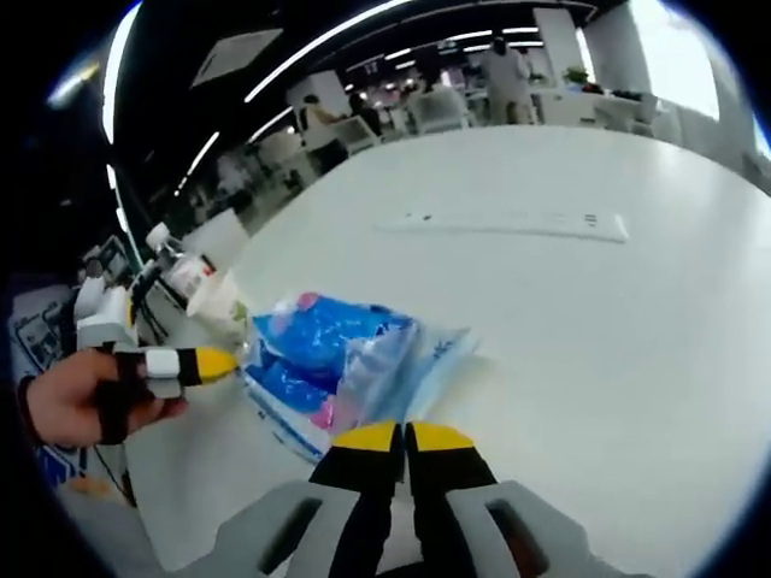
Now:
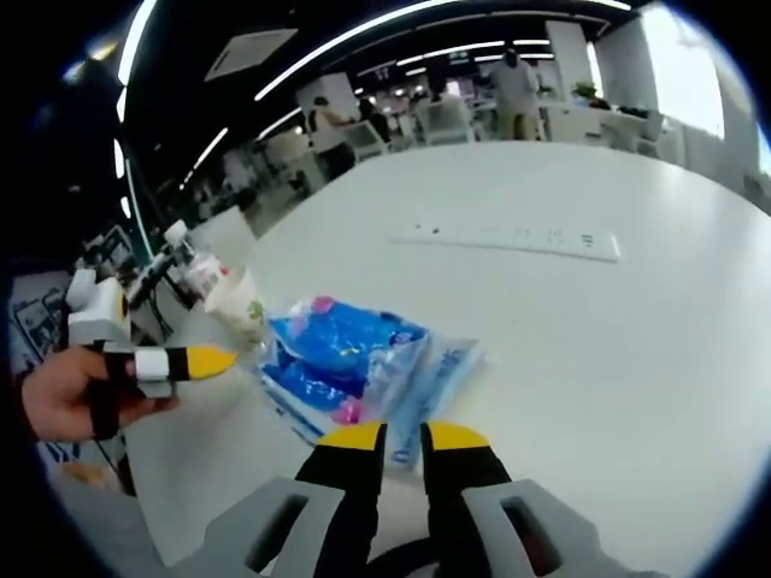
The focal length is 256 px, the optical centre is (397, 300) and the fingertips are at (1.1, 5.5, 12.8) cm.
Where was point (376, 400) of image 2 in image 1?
[357, 398]
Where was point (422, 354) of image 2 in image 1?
[411, 347]
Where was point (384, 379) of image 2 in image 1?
[364, 374]
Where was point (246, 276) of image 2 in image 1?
[227, 276]
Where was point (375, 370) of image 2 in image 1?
[351, 363]
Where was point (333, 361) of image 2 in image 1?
[313, 358]
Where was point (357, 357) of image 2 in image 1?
[336, 350]
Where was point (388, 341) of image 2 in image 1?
[375, 334]
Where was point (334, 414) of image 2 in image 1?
[313, 416]
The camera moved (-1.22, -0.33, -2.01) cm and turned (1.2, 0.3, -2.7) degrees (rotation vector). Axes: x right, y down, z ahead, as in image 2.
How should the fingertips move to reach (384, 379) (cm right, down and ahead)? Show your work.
Same point in image 1: (364, 374)
Lens distortion: small
With the camera's turn undone = (364, 374) rotated by (-1.2, -0.3, 2.7) degrees = (359, 378)
Shift in x = 359 - 384 = -25 px
Pixels from centre = 359 - 397 = -38 px
Depth = (focal length × move right - pixels from centre × move ahead) / shift = (256 × (-1.22) - (-38) × (-2.01)) / (-25) = (-312.32 - 76.38) / (-25) = -388.7 / (-25) = 15.5 cm
Right of the camera ≈ -0.8 cm
Down from the camera ≈ 5.0 cm
Offset = (right, down, depth) - fingertips = (-0.8, 5.0, 15.5) - (1.1, 5.5, 12.8) = (-1.9, -0.5, 2.7) cm
Is that point where the fingertips would close? no
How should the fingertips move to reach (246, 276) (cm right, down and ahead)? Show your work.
Same point in image 1: (227, 276)
Lens distortion: too large to triangulate
Estimated depth ≈ 23.7 cm
Right of the camera ≈ -16.1 cm
Down from the camera ≈ -2.6 cm
Offset = (right, down, depth) - fingertips = (-16.1, -2.6, 23.7) - (1.1, 5.5, 12.8) = (-17.2, -8.1, 10.9) cm
Is that point where the fingertips would close? no
